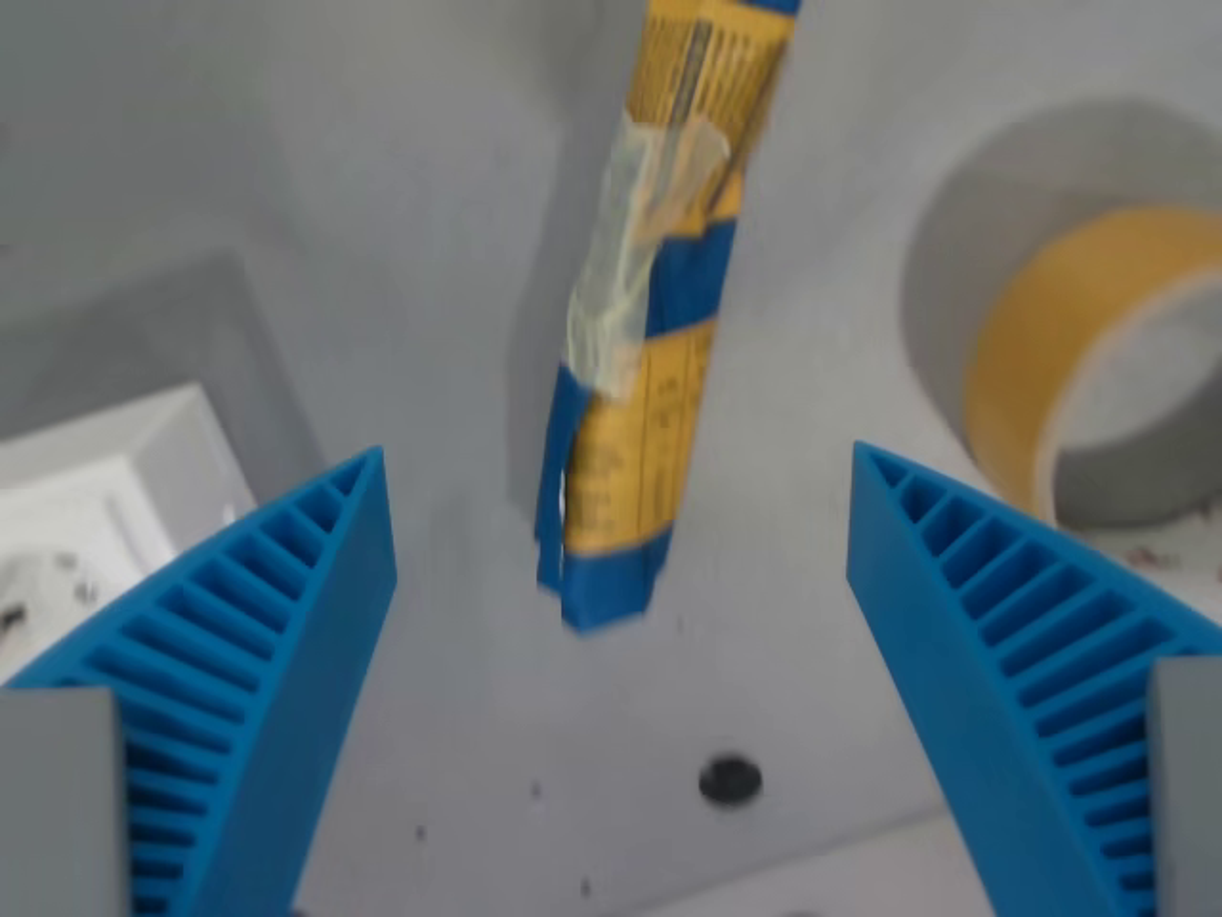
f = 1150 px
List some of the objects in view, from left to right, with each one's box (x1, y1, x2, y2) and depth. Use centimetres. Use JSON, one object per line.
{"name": "white box", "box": [0, 384, 254, 682], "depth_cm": 24.3}
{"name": "blue and yellow strap", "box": [535, 0, 800, 632], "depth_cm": 25.6}
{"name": "yellow tape roll", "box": [966, 206, 1222, 522], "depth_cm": 24.7}

